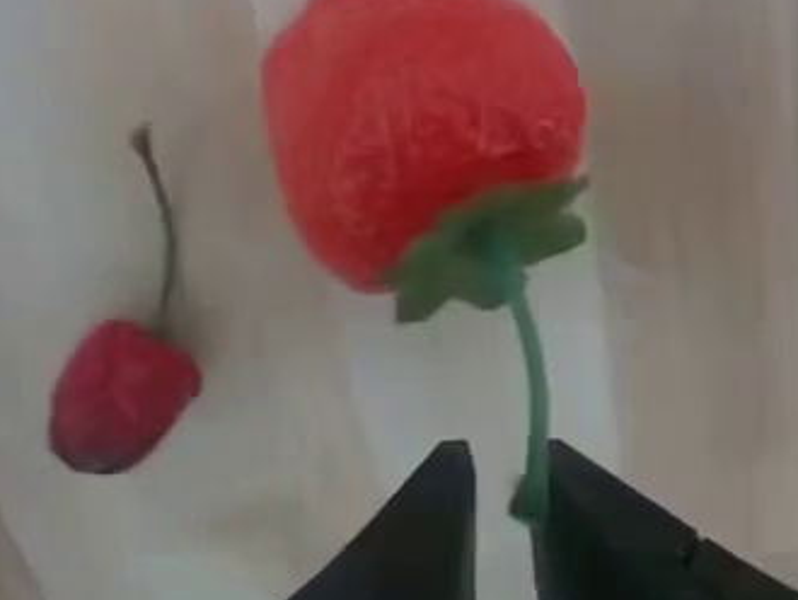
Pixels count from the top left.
the cherry located at (124, 390) along-axis offset from the gripper tips (centimetres)	0.8
the red strawberry located at (419, 117) fingertip range (centimetres)	5.1
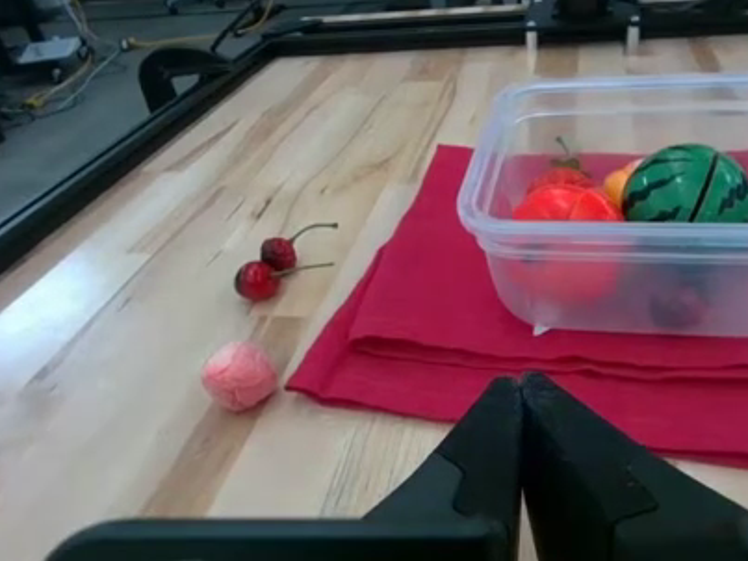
the pink ball located at (240, 374) along-axis offset from the gripper tips (centimetres)	13.6
the green striped ball located at (689, 182) fingertip range (centimetres)	19.7
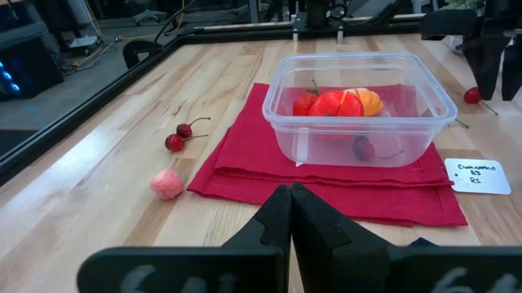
the white label card along-axis offset from the gripper tips (centimetres)	13.7
